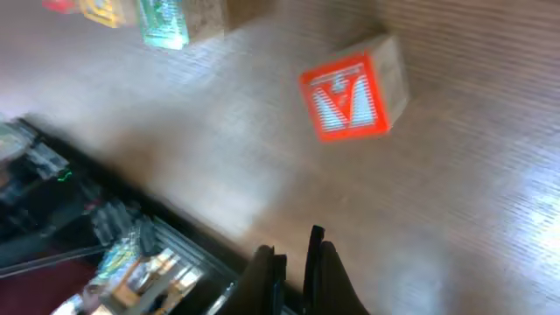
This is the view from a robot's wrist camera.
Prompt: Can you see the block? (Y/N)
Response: Y

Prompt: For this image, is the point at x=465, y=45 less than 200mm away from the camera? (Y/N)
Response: Y

